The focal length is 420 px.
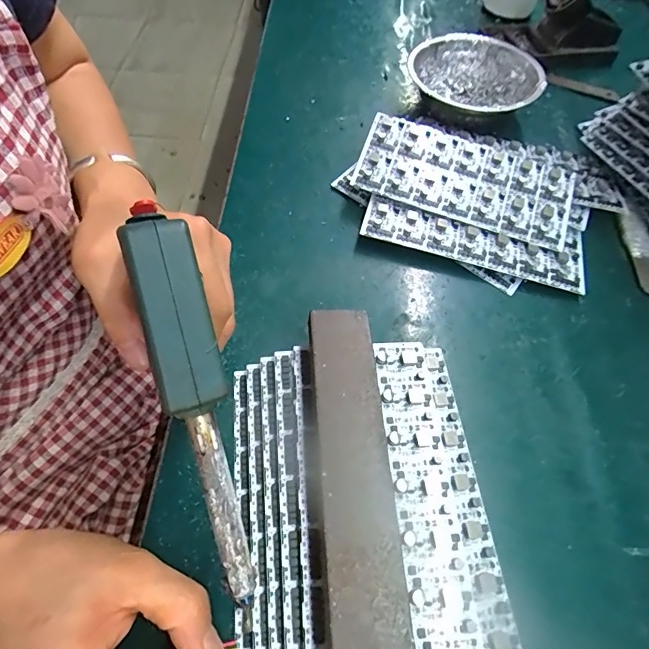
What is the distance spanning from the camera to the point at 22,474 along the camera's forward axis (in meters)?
0.275

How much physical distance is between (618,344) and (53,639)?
36.2 centimetres

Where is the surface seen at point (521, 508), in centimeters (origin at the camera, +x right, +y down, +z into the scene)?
(11.7, 10.9, 24.9)

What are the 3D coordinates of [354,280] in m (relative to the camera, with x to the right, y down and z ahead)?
(0.023, -0.034, 0.326)

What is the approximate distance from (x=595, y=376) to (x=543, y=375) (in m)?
0.036

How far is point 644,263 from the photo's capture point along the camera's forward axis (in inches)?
13.17

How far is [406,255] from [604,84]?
0.317m

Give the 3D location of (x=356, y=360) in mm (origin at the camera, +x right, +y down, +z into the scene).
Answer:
(18, 20, 233)

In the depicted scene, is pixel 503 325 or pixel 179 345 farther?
pixel 503 325

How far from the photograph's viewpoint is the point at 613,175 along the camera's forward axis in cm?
36.9

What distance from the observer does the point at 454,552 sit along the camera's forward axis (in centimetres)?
20.5

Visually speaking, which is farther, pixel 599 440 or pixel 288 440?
pixel 599 440

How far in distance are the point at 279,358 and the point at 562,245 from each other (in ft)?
0.807

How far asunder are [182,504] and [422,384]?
0.154m

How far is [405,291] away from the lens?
12.58 inches

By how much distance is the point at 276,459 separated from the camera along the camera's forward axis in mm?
233

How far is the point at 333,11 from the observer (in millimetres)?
533

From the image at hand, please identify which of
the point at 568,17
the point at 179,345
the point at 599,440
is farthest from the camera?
the point at 568,17

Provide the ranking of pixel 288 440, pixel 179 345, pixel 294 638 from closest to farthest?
1. pixel 179 345
2. pixel 294 638
3. pixel 288 440

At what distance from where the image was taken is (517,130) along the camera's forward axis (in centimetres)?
41.1

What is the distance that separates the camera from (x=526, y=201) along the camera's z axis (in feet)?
1.117

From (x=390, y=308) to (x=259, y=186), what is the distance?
0.160 meters
